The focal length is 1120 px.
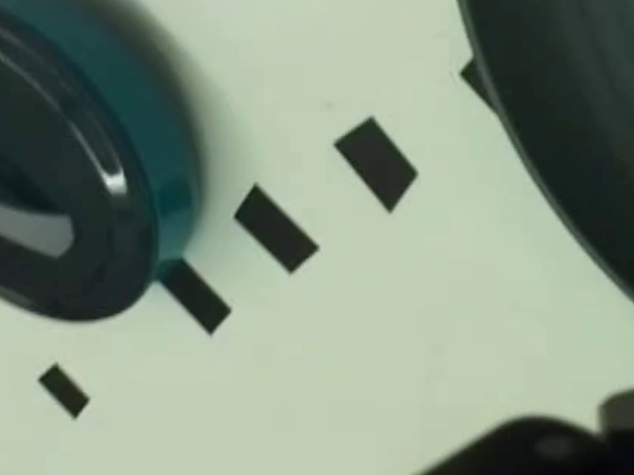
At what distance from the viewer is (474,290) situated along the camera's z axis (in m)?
0.329

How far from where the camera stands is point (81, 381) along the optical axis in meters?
0.458

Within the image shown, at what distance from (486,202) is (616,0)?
0.255 feet

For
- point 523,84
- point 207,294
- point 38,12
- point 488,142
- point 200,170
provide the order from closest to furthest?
point 523,84 → point 488,142 → point 38,12 → point 200,170 → point 207,294

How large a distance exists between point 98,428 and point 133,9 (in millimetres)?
194

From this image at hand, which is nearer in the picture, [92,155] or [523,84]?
[523,84]

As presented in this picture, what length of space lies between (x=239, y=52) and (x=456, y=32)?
0.071m

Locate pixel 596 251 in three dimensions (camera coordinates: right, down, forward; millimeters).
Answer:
(65, 3, 254)

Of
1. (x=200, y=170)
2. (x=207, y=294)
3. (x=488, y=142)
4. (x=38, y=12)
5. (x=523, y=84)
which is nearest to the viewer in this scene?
(x=523, y=84)

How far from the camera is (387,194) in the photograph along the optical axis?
0.326 m

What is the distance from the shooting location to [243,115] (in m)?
0.339

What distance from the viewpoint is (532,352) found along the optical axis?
12.96 inches

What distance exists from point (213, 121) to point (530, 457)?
0.244m

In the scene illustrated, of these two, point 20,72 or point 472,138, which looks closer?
point 472,138

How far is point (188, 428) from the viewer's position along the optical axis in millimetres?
437

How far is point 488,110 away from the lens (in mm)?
293

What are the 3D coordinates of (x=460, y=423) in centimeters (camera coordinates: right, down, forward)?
(4.7, 6.1, 36.1)

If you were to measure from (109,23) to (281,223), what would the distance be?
78mm

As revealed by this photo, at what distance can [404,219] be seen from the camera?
0.328m

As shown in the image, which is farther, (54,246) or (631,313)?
(54,246)

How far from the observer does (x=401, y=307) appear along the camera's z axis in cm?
34.9

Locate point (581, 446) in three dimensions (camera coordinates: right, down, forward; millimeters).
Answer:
(28, 23, 118)

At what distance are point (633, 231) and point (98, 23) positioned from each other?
169 millimetres
